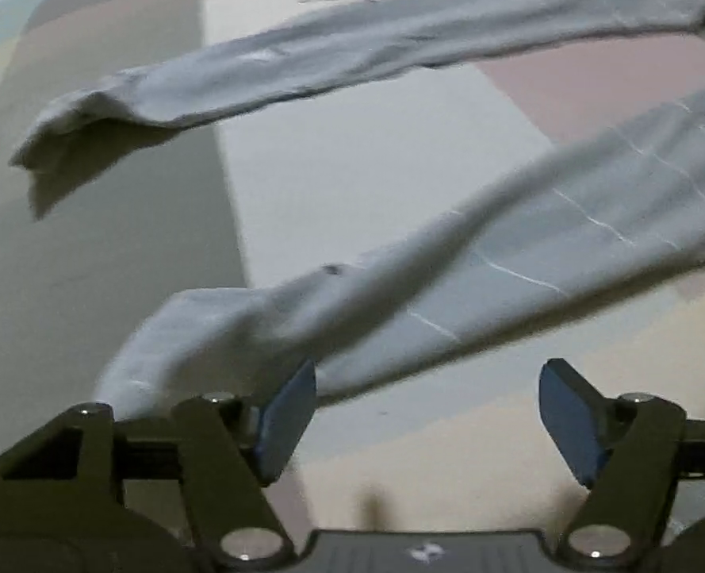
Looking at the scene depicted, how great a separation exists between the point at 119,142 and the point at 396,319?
0.244 m

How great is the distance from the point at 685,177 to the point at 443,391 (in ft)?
0.532

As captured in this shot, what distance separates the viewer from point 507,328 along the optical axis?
0.232m

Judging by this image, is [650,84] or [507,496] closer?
[507,496]

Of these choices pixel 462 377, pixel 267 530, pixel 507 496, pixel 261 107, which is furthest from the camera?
pixel 261 107

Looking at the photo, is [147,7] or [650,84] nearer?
[650,84]

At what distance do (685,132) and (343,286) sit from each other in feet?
0.660

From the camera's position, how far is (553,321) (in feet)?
0.752

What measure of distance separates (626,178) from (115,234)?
271 mm

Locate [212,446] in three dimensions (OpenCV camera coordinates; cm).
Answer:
(-2.3, 2.6, 9.0)

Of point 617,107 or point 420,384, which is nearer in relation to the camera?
point 420,384

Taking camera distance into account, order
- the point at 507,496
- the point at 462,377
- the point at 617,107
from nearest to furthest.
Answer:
the point at 507,496 → the point at 462,377 → the point at 617,107

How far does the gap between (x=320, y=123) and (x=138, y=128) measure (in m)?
0.132

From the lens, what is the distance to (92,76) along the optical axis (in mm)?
457

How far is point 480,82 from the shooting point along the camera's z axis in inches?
13.53

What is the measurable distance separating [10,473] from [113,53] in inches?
19.59

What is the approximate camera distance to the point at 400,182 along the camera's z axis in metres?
0.296

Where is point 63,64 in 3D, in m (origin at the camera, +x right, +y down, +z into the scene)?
(-0.285, -0.202, 0.489)

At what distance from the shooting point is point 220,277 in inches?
10.95

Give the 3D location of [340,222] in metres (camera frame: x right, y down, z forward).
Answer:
(-0.006, -0.031, 0.286)

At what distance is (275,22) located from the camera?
452mm

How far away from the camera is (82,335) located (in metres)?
0.271

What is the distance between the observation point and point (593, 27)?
35.9 centimetres
